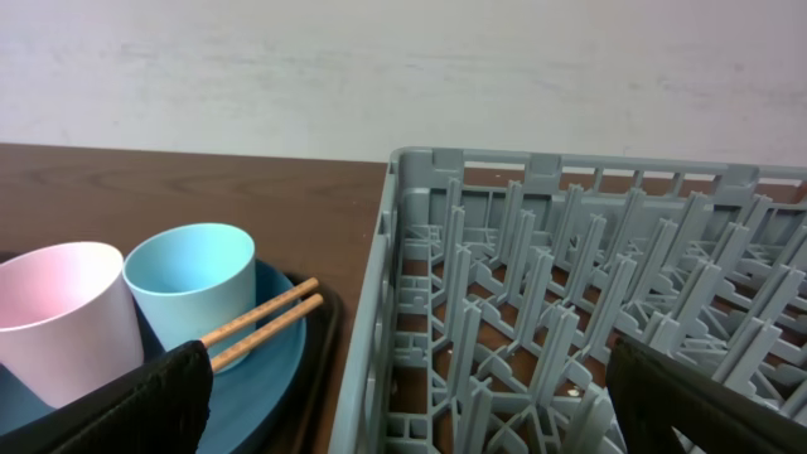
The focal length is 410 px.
Question: Work out how the tool tip must move in its own frame to touch the blue plate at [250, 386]. Answer in mm.
Answer: Left 102 mm, then down 142 mm, then forward 132 mm.

Question: The distance from the gripper fingertips to the pink cup is what, in mm?
Answer: 222 mm.

